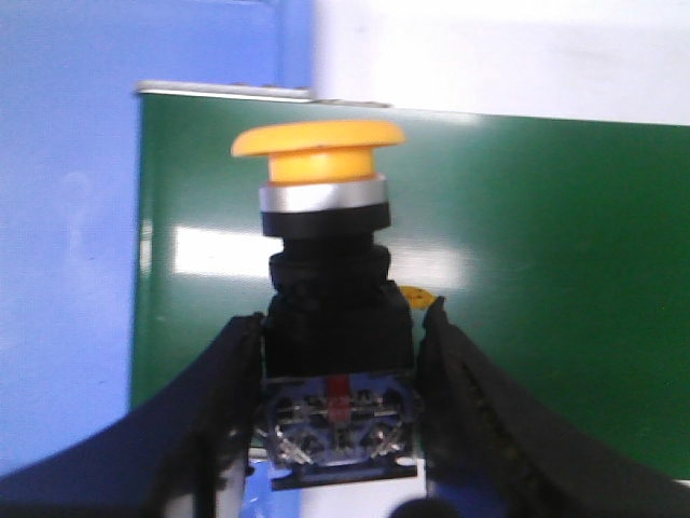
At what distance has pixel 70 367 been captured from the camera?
0.287 meters

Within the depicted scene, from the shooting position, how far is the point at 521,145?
22.7cm

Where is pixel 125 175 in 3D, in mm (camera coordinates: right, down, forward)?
(-121, -33, 291)

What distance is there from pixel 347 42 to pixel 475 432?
0.831 ft

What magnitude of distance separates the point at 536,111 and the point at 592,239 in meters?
0.093

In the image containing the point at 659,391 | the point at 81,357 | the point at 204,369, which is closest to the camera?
the point at 204,369

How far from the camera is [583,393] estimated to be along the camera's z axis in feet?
0.730

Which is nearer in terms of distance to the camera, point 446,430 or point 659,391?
point 446,430

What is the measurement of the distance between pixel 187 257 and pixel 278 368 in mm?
123

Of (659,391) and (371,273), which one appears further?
(659,391)

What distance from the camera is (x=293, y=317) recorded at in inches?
4.44

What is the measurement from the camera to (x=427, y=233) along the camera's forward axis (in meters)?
0.226

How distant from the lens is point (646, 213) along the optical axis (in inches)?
8.86

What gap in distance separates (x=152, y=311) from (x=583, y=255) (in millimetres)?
184

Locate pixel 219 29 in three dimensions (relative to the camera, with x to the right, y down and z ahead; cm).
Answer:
(-7.0, -11.4, 29.5)

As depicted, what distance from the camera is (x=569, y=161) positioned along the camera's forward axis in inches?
8.90

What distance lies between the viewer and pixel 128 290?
0.945 feet

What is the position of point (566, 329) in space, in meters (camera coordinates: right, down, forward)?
(0.093, 0.040, 0.223)

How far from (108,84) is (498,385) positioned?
278 mm

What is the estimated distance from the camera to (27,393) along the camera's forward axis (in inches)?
11.27

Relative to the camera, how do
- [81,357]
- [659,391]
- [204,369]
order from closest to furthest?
[204,369] → [659,391] → [81,357]

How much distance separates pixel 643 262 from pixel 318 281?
172 mm

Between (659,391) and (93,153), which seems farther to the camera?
(93,153)
